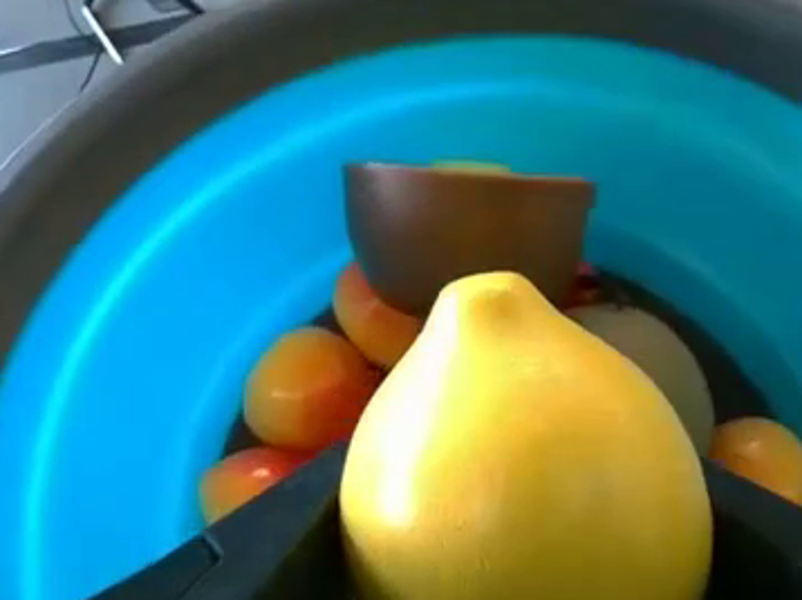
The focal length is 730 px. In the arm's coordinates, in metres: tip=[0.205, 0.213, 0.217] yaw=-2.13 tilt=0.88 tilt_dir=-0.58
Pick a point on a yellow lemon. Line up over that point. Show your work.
Yellow lemon: pixel (523, 516)
Spot straight below the gripper: (510, 492)
Offset right in the picture ≈ -0.003 m
Offset up in the picture ≈ -0.017 m
Picture right, in the arm's axes = (cos(yaw), sin(yaw)) = (cos(-2.13), sin(-2.13)) = (-0.531, -0.848)
Picture up, in the arm's axes = (-sin(yaw), cos(yaw)) = (0.848, -0.531)
Move = offset right * picture right + offset up * picture up = -0.003 * (-0.531, -0.848) + (-0.017) * (0.848, -0.531) = (-0.013, 0.012) m
Target = tip + move = (0.205, 0.213) + (-0.013, 0.012) = (0.192, 0.225) m
Length of the move = sqrt((-0.013)^2 + 0.012^2) = 0.018 m
Lined up already (within 0.02 m)? 0.018 < 0.02, so yes
